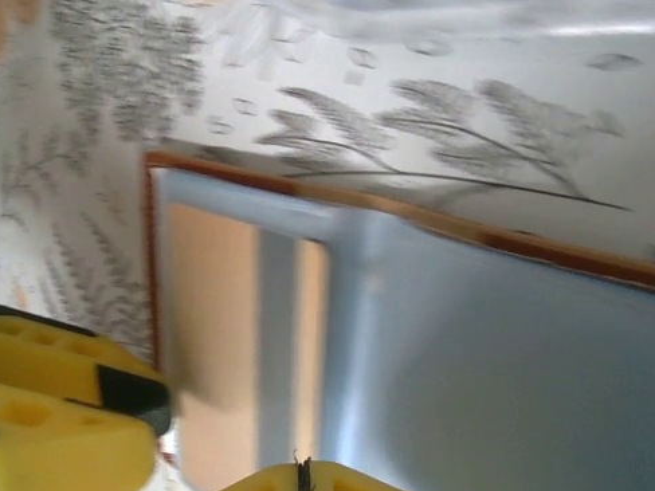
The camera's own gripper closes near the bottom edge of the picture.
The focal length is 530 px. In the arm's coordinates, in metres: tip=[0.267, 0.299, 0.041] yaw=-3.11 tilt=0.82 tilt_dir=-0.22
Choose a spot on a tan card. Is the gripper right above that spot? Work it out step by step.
Tan card: at (211, 332)
Where the gripper would land: (375, 443)
Gap right in the picture ≈ -0.049 m
Gap up in the picture ≈ 0.014 m
Picture right, in the arm's axes = (cos(yaw), sin(yaw)) = (cos(-3.11), sin(-3.11)) = (-1.000, -0.032)
Picture up, in the arm's axes = (-sin(yaw), cos(yaw)) = (0.032, -1.000)
Move = gap right × picture right + gap up × picture up = -0.049 × (-1.000, -0.032) + 0.014 × (0.032, -1.000) = (0.049, -0.012) m
Target = tip + move = (0.267, 0.299) + (0.049, -0.012) = (0.316, 0.287) m
Distance to move = √(0.049² + (-0.012)²) = 0.050 m
Lined up (within 0.02 m)? 0.050 ≥ 0.02, so no
